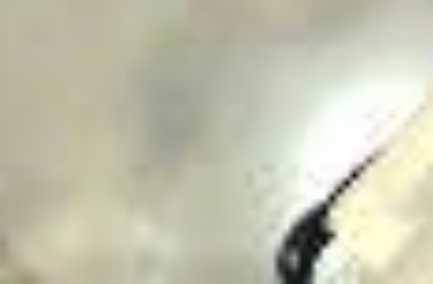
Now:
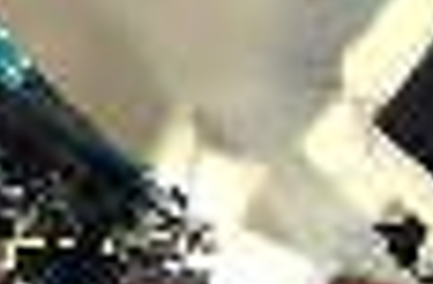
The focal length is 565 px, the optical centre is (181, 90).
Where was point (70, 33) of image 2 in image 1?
out of view
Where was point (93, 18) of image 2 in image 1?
out of view
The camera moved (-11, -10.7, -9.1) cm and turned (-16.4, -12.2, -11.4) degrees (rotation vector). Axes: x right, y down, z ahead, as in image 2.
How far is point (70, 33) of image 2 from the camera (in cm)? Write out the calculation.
Match in image 1: out of view, so can't triangulate
Estimated depth ≈ 39.4 cm
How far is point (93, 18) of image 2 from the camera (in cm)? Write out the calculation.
Match in image 1: out of view, so can't triangulate
Estimated depth ≈ 38.2 cm
